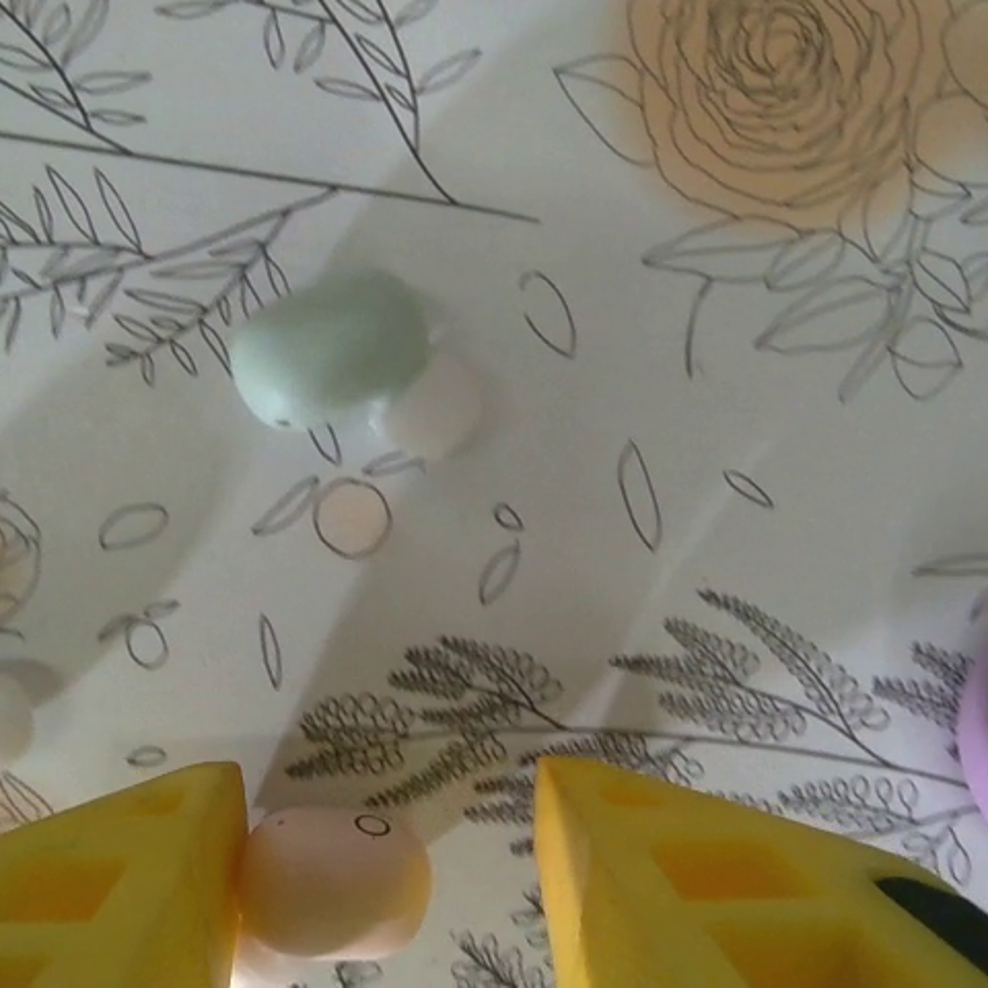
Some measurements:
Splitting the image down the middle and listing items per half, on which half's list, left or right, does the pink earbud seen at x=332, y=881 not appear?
right

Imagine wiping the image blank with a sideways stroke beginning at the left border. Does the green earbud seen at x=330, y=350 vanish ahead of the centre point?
yes

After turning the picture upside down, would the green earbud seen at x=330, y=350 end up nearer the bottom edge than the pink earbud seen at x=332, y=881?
yes

